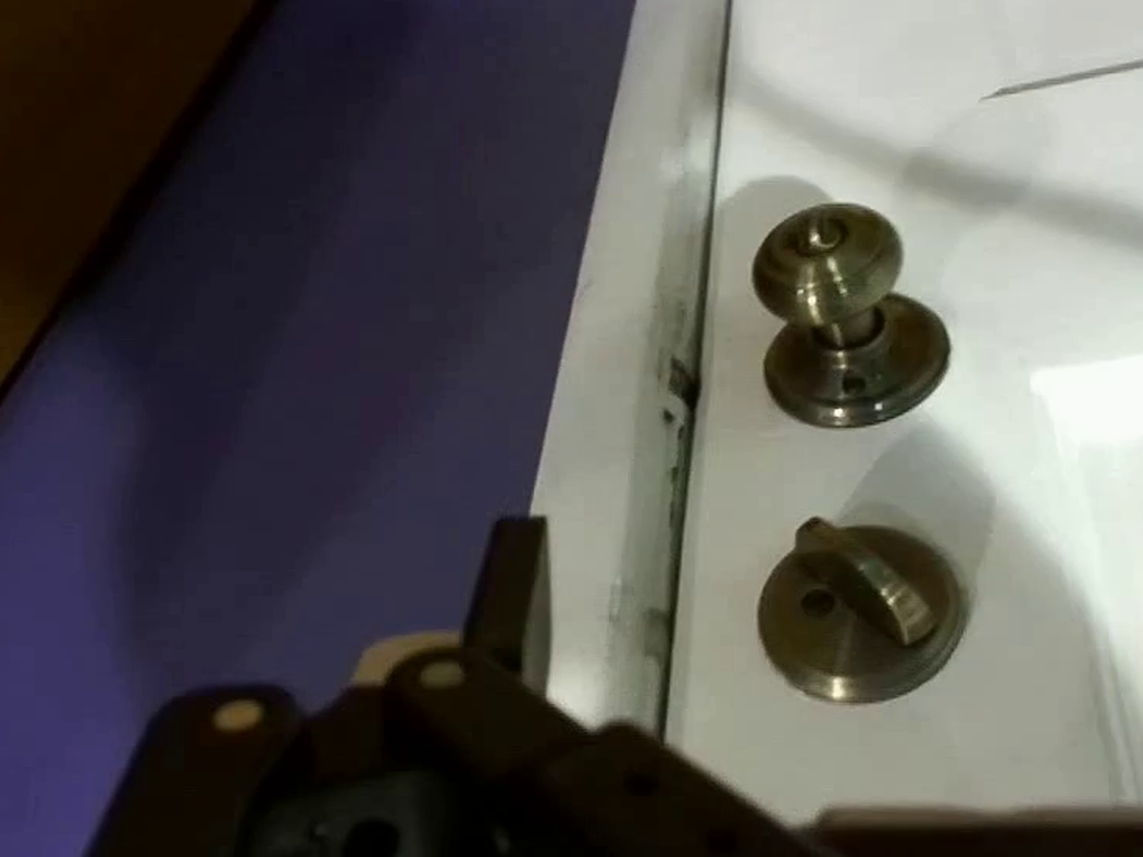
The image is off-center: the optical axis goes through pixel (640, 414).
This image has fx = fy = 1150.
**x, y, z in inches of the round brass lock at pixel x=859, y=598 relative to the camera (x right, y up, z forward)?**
2.5, -2.1, 13.3

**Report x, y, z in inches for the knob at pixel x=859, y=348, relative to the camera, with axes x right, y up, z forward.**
3.0, 0.9, 16.0

